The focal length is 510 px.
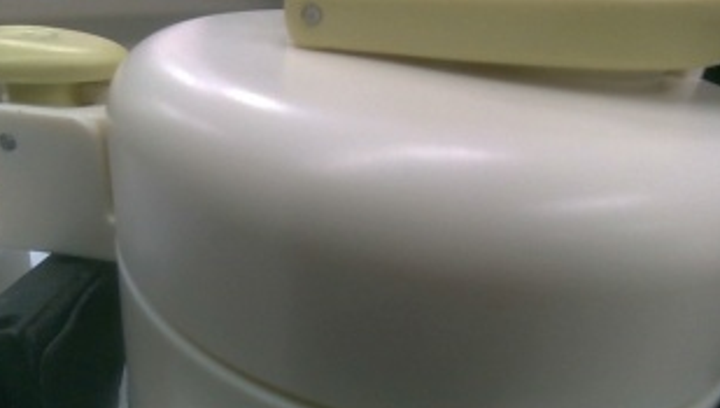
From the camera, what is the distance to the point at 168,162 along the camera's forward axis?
0.155 feet

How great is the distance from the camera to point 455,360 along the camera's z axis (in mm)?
44

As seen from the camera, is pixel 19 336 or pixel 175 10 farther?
pixel 175 10

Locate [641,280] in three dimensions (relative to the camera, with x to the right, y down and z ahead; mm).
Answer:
(23, 6, 42)

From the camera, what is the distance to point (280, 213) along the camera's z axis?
0.042 metres

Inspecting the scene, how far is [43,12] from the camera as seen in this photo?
3.755 ft

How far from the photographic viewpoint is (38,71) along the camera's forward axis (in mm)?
64

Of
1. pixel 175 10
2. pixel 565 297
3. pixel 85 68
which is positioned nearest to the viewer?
pixel 565 297

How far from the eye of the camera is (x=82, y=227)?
2.68 inches

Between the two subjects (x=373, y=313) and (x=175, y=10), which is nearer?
(x=373, y=313)

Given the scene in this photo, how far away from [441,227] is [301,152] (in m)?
0.013

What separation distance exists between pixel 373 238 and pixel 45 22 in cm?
141.8

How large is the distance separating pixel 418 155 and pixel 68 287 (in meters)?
0.051

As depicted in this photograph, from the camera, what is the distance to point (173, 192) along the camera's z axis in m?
0.047

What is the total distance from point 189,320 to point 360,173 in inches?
1.00

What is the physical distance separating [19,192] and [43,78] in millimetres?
17

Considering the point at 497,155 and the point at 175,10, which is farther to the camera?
the point at 175,10

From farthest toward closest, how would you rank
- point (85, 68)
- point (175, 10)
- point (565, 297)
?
point (175, 10), point (85, 68), point (565, 297)

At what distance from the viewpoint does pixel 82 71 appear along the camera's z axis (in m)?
0.065

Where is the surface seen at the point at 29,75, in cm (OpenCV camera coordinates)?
(-4.4, -1.7, 6.4)

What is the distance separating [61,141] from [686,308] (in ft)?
0.235

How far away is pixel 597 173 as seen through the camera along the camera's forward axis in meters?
0.044

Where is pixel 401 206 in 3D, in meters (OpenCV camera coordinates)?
(0.003, 0.000, 0.041)
